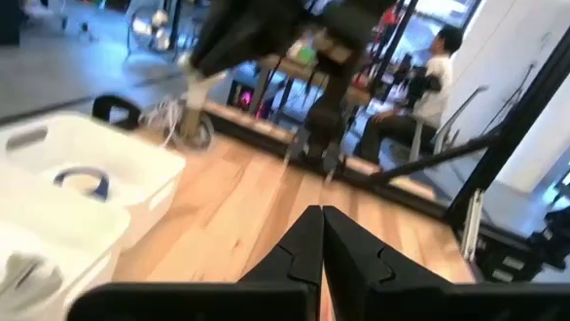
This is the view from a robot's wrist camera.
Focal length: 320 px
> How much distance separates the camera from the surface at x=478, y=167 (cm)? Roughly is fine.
67 centimeters
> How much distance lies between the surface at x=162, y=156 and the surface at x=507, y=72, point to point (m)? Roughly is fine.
4.46 meters
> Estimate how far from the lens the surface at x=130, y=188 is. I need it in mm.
480 millimeters
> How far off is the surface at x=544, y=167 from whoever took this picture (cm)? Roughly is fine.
358 centimeters
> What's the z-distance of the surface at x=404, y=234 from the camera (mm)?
627 millimeters
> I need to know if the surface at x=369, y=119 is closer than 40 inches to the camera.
no
